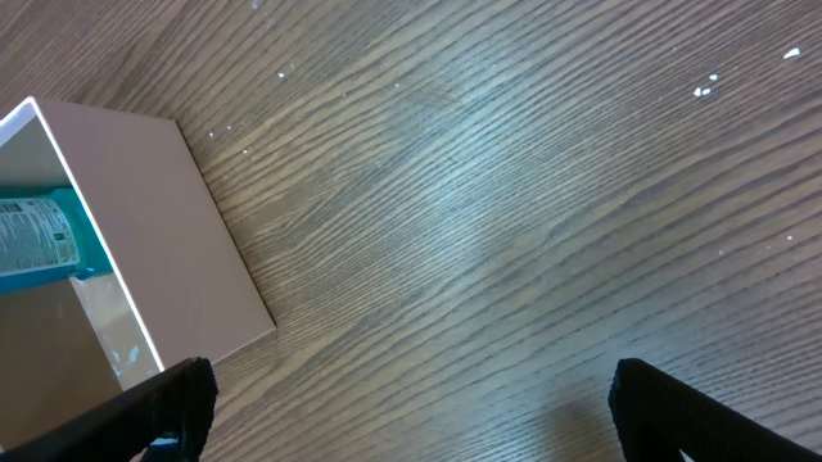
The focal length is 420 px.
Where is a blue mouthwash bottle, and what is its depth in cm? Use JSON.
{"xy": [53, 250], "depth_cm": 30.4}
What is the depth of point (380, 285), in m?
0.297
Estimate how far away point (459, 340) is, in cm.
28.6
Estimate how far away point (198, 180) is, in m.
0.324
